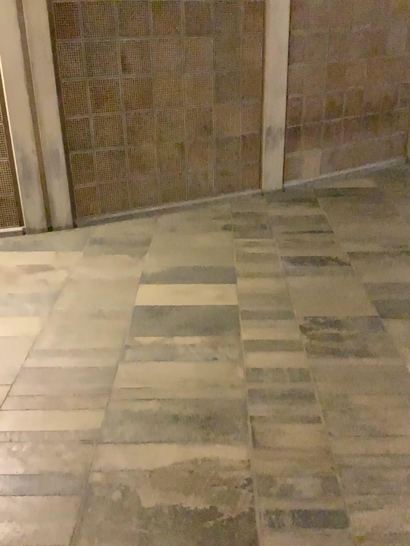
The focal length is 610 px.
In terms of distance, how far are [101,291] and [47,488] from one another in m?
1.62

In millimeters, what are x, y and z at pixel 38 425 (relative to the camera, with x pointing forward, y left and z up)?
(2493, 680, -624)

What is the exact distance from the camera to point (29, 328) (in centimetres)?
325

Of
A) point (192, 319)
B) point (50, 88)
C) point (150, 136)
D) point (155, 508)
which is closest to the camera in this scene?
point (155, 508)

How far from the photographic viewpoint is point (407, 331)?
10.2ft

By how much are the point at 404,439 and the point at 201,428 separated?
0.80m

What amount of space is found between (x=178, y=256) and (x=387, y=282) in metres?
1.37

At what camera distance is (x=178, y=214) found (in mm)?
4860

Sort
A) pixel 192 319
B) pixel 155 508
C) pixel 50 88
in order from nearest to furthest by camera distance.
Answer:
pixel 155 508 → pixel 192 319 → pixel 50 88

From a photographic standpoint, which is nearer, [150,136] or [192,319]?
[192,319]

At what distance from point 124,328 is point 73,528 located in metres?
1.35

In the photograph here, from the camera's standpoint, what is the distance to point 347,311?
3.33 meters

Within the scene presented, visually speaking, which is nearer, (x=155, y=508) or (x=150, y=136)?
(x=155, y=508)

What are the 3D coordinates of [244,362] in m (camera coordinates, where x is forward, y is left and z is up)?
(2.90, -0.19, -0.43)

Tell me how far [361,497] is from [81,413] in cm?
118

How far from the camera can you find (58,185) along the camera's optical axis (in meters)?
4.50

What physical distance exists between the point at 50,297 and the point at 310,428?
1.83 metres

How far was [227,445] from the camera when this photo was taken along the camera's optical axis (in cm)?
236

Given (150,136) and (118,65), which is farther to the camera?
(150,136)

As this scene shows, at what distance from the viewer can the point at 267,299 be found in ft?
11.5

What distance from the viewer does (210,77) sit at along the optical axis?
4767mm

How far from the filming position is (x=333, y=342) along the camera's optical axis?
303cm

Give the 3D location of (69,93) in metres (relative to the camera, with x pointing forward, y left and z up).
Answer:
(4.31, 0.95, 1.27)
